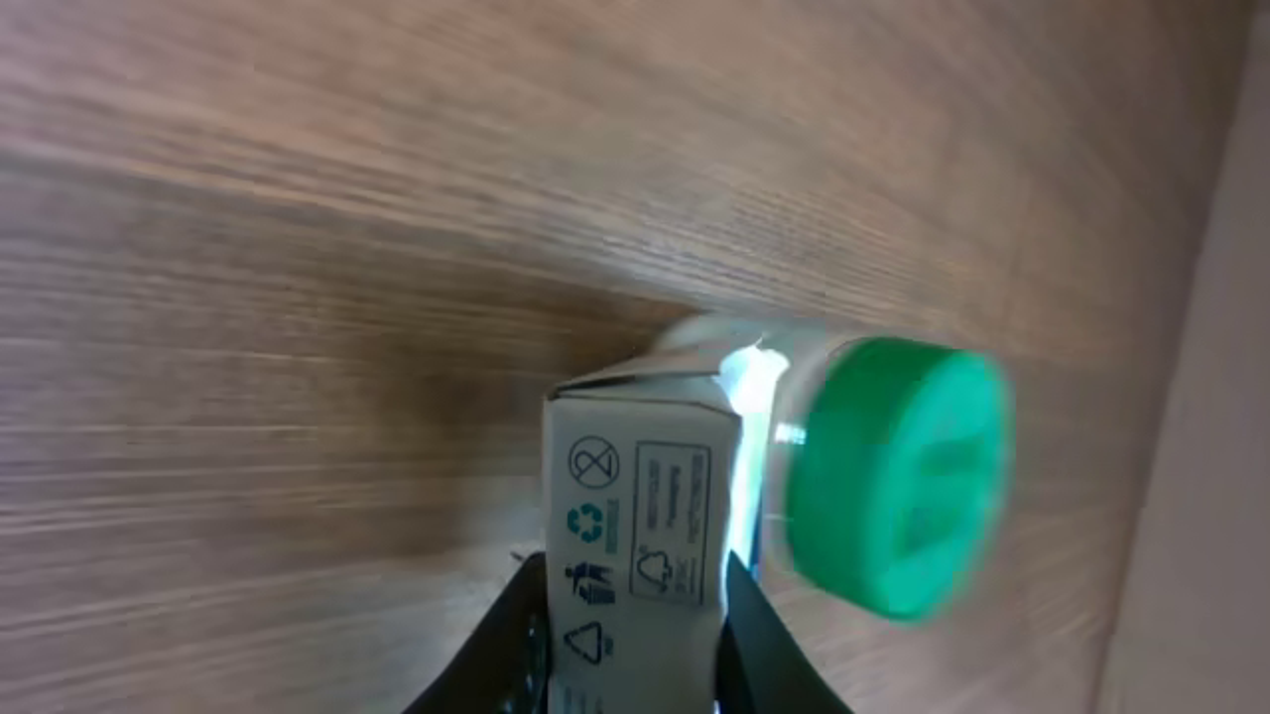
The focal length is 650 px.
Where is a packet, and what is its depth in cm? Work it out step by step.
Pixel: (639, 520)
Edges: (546, 543), (727, 543)
Span in pixels = 727 − 546 = 181 px
Actual span ≈ 2.2 cm
Depth = focal length × actual span / span in pixels = 650 × 2.2 / 181 = 7.9 cm
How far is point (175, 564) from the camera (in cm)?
13.1
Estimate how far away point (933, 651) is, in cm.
37.6
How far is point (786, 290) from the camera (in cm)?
23.9
